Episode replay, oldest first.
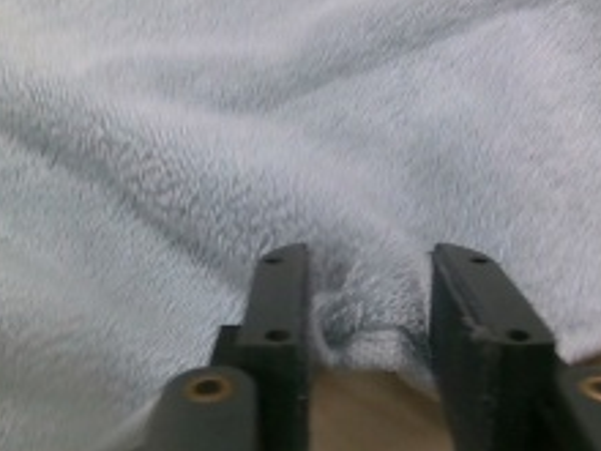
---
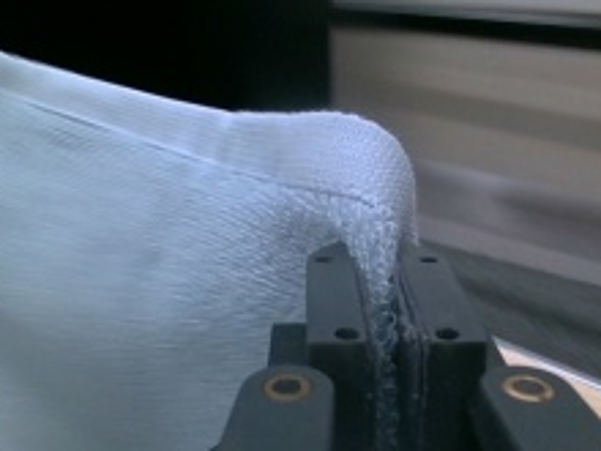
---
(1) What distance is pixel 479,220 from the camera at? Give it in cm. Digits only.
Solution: 169.5
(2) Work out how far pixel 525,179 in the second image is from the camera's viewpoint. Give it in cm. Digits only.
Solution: 152.7
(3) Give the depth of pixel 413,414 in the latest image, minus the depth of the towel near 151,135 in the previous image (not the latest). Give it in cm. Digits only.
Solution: -9.1
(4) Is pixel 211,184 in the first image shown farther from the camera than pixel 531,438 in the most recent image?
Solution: yes
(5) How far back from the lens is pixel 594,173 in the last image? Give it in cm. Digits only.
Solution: 139.6
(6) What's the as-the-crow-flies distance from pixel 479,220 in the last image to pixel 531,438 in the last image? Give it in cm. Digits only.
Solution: 170.8
